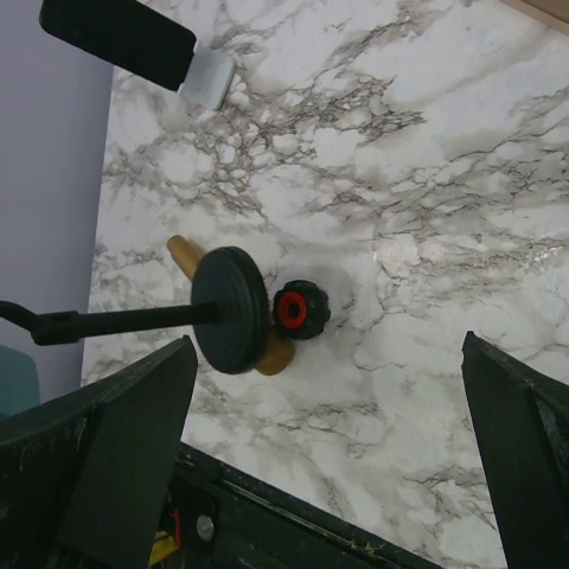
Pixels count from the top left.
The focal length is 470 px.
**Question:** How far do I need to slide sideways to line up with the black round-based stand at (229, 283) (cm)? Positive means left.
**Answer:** +9.1

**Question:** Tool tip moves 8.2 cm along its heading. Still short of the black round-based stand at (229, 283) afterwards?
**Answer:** Yes

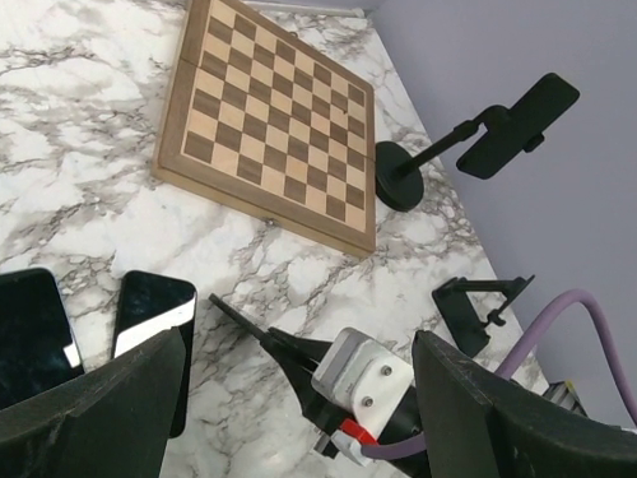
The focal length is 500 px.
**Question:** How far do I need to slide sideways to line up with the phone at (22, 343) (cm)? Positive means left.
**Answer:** +22.3

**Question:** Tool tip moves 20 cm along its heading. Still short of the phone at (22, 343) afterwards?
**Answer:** No

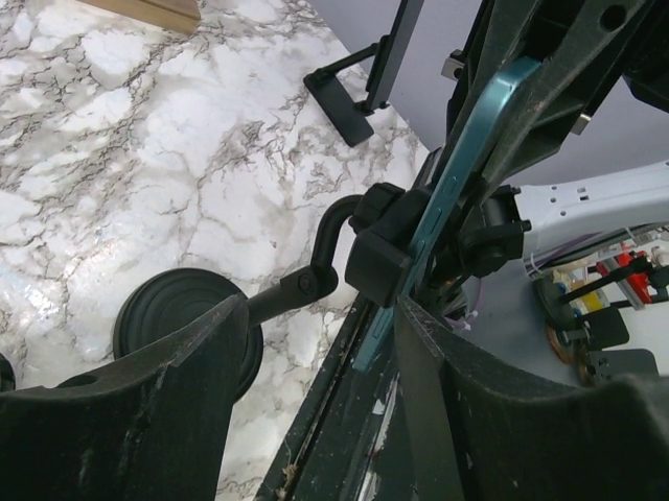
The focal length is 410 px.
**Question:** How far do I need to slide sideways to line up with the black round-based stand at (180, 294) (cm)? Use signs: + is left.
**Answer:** +11.1

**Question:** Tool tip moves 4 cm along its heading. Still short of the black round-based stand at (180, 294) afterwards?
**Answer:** Yes

